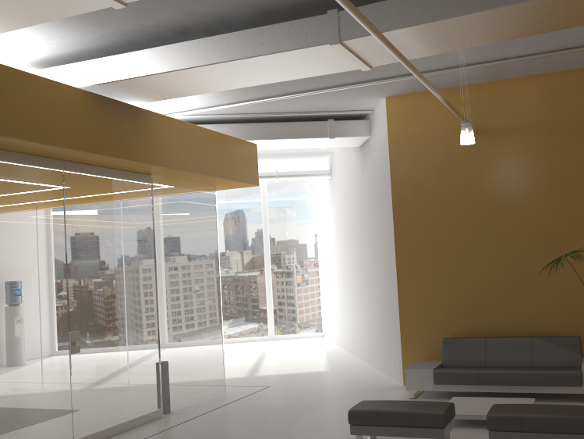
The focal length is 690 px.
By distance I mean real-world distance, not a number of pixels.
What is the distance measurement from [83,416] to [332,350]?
27.4 feet

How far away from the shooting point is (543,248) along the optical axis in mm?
9869

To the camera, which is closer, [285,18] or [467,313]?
[285,18]

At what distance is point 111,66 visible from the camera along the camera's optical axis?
7.65 metres

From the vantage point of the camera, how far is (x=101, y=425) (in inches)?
324

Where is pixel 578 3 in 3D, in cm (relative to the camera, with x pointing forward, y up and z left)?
(603, 188, -251)

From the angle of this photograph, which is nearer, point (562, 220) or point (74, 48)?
point (74, 48)

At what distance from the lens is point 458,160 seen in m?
10.4

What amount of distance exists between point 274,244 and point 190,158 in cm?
925

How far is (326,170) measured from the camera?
53.4ft

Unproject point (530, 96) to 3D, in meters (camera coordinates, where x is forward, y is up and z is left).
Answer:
(10.03, 1.79, -3.47)

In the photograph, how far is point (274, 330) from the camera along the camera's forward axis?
18.5m

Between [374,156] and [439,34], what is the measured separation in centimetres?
529

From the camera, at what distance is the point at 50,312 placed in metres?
7.61

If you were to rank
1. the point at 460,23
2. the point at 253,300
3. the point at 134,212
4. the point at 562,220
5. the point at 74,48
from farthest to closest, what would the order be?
1. the point at 253,300
2. the point at 562,220
3. the point at 134,212
4. the point at 74,48
5. the point at 460,23

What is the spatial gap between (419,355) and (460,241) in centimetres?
184

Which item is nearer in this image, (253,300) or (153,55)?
(153,55)

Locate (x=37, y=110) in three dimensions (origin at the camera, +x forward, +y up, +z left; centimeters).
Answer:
(699, 109, 255)

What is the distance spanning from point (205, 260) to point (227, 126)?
2.49 meters

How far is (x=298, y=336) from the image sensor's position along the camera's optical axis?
60.7ft

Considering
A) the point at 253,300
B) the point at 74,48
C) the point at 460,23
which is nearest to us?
the point at 460,23

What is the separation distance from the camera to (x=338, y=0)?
4875mm

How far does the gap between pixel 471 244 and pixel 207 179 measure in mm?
4057
